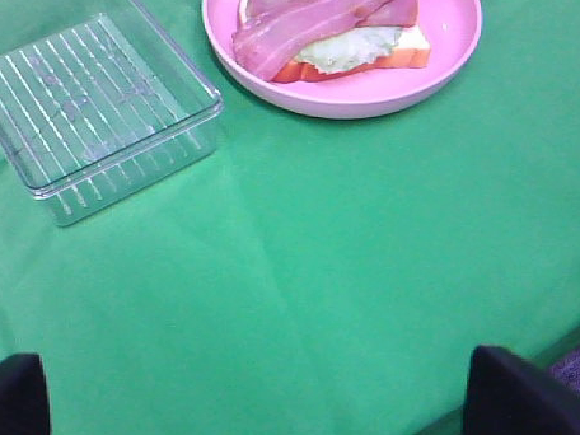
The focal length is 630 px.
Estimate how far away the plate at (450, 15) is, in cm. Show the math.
Physical size ≈ 19.9 cm
Opposite edges: (207, 34), (478, 34)
Apparent size = 478 − 207 = 271 px
Depth = focal length × physical size ÷ apparent size = 630 × 19.9 ÷ 271 = 46.3 cm
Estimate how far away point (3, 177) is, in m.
0.431
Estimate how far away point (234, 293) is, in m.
0.385
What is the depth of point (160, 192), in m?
0.424
